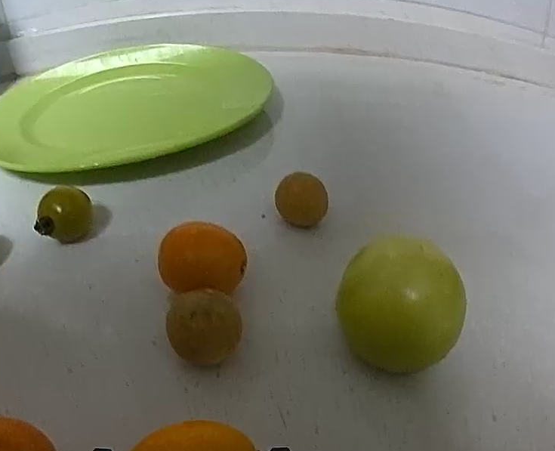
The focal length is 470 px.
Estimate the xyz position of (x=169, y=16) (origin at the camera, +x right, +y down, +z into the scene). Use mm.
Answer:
(-95, -212, 423)

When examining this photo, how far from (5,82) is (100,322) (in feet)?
1.25

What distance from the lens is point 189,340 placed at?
0.15m

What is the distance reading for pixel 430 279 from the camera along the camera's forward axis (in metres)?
0.15

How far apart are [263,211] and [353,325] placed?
0.318ft

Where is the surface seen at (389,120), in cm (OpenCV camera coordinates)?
(8.5, -8.1, 33.8)

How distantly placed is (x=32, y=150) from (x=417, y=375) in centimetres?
26.0

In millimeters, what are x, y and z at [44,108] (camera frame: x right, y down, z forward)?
(-181, -104, 337)

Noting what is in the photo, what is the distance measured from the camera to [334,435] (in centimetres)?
14.7

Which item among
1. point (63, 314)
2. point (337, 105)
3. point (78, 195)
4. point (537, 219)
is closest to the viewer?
point (63, 314)

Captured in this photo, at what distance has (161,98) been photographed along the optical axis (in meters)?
0.34

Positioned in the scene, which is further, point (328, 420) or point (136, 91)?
point (136, 91)

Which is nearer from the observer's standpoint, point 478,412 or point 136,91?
point 478,412

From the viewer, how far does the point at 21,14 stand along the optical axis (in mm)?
404

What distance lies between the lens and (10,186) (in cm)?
26.2

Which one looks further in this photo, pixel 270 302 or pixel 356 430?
pixel 270 302

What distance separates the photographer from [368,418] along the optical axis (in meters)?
0.15

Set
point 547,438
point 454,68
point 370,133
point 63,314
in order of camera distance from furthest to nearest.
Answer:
point 454,68 > point 370,133 > point 63,314 > point 547,438

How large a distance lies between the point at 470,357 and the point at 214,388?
106 millimetres

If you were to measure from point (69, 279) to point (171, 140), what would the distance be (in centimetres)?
11.1

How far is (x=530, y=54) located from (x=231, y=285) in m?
0.48

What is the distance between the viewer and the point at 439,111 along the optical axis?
364 mm

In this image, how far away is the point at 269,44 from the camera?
0.45 metres
